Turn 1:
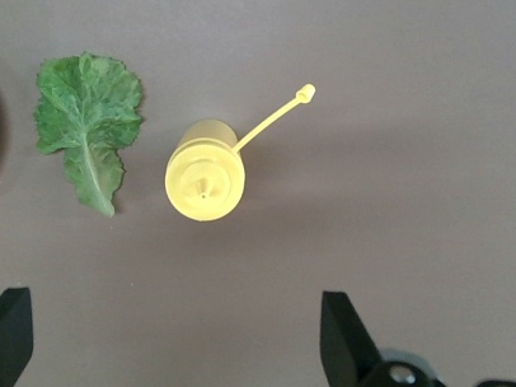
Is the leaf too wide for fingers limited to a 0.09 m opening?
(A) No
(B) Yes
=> (B) Yes
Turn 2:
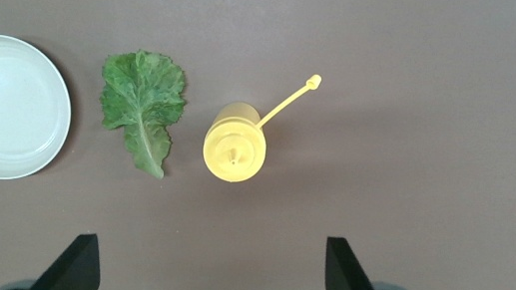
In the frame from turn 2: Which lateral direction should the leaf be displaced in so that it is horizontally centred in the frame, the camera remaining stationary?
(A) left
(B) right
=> (B) right
